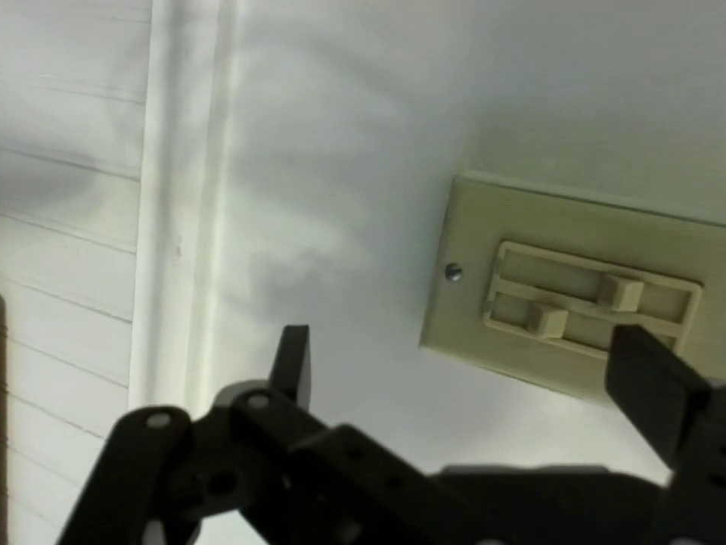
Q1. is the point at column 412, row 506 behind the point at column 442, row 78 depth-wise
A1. No.

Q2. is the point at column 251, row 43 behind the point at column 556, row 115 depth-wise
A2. Yes.

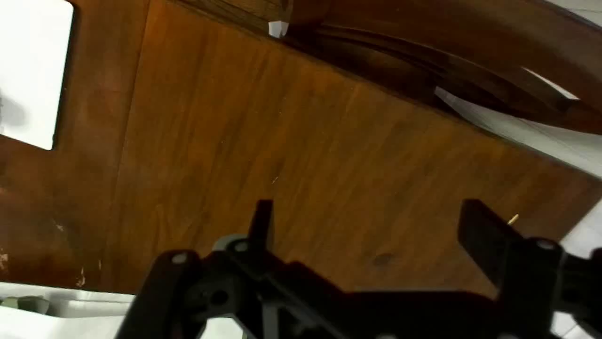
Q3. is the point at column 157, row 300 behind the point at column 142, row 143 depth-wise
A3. No.

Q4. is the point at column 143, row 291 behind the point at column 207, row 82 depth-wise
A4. No.

